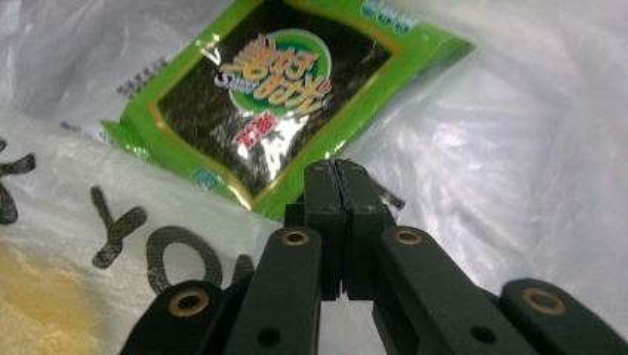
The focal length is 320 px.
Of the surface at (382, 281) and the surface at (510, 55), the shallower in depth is the surface at (382, 281).
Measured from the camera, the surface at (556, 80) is 139 mm away.
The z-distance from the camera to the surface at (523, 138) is 132 mm.
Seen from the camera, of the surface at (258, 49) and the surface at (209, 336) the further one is the surface at (258, 49).
